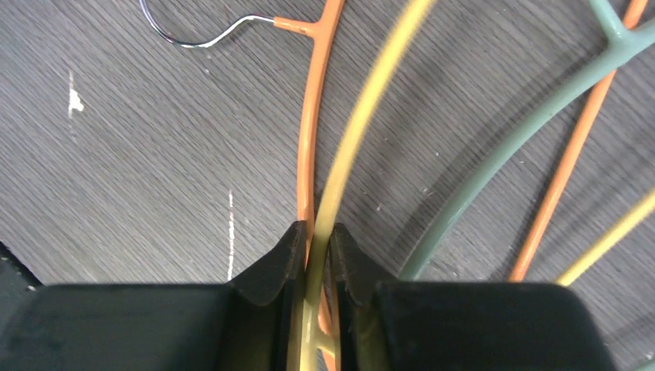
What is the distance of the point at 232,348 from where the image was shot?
0.140 feet

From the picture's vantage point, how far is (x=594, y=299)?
0.481ft

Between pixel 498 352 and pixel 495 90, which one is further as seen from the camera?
pixel 495 90

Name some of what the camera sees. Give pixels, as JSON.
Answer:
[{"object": "orange hanger", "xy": [307, 154]}, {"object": "thin yellow hanger", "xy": [363, 116]}]

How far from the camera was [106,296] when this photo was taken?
0.110 feet

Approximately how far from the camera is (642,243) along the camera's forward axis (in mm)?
140

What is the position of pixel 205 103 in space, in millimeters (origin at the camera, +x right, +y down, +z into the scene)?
(-57, -42, 162)

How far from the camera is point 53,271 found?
7.53 inches

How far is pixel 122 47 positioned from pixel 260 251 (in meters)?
0.123

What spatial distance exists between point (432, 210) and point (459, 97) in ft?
0.167

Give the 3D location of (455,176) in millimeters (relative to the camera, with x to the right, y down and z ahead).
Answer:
(59, -6, 148)

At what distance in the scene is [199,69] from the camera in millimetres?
160

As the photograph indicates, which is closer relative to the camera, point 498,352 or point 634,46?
point 498,352

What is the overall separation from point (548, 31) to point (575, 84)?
2.5 cm

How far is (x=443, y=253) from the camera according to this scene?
154mm

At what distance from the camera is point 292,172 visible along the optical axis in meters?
0.160

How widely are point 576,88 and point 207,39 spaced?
0.525 feet
